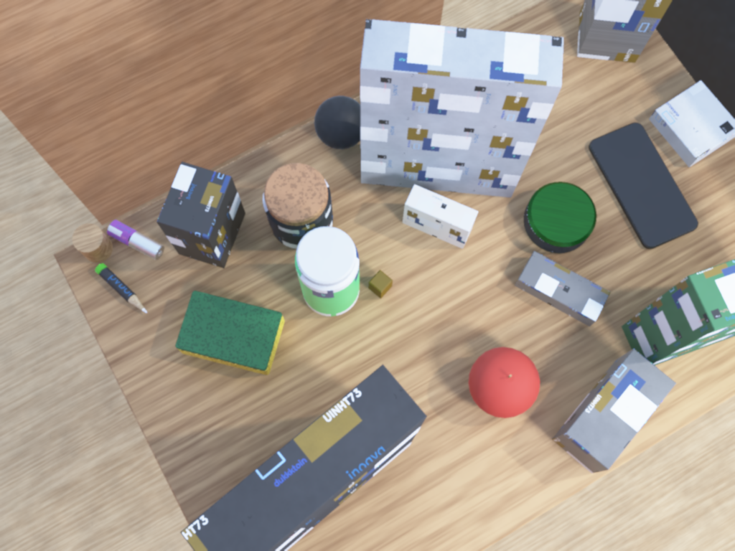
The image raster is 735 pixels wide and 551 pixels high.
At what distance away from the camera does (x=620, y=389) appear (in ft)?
3.15

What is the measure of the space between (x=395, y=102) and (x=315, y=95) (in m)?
1.04

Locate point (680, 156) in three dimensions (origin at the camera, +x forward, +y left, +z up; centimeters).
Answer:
(111.3, -40.3, 15.3)

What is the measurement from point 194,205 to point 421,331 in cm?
30.9

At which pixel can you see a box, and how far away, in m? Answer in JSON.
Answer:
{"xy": [694, 123], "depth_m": 1.098}

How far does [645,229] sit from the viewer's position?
3.542 feet

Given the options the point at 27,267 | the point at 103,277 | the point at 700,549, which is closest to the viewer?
the point at 103,277

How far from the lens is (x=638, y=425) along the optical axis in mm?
949

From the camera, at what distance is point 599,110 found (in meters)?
1.13

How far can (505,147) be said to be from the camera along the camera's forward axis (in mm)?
958

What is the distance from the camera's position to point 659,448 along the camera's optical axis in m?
1.77

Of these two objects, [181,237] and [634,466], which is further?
[634,466]

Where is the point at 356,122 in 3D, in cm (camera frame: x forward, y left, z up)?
(106.4, 1.4, 18.8)

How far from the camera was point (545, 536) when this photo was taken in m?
1.72

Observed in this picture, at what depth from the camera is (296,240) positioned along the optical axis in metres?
1.04

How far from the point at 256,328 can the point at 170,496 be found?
2.833 feet

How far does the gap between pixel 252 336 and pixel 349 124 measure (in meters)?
0.28

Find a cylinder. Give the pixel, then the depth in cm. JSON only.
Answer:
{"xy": [92, 242], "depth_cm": 103.5}

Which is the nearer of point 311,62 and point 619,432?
point 619,432
